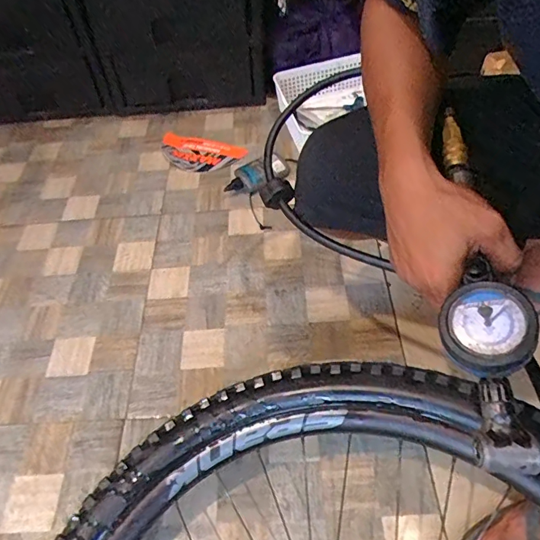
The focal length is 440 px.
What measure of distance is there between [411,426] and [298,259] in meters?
0.36

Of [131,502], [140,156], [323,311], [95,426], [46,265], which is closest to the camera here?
[131,502]

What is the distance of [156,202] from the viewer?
2.922 feet

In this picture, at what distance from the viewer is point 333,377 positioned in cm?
50.6

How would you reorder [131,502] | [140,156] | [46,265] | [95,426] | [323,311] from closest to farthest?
[131,502] → [95,426] → [323,311] → [46,265] → [140,156]

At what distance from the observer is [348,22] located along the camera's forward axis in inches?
40.34

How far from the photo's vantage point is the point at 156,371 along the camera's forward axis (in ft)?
2.18

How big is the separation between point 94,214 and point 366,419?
0.65 m

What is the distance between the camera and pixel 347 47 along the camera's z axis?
40.56 inches

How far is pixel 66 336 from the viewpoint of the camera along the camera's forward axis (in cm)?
70.8

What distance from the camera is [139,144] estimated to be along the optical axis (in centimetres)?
102.3

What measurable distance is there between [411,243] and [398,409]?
206 millimetres

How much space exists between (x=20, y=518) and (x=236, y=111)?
0.89 m

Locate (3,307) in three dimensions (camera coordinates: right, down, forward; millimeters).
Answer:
(-449, 63, 751)

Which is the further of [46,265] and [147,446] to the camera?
[46,265]

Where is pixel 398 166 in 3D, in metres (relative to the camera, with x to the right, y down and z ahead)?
(0.112, -0.090, 0.385)

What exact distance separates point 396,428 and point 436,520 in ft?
0.45

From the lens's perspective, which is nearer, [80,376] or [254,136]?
[80,376]

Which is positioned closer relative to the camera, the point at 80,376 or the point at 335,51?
the point at 80,376

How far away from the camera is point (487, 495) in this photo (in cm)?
52.6

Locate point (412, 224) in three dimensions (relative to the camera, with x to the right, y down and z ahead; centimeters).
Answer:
(11.8, -3.8, 36.6)

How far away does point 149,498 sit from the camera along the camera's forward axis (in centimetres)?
49.4

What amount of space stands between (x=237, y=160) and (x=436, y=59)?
59.2 centimetres
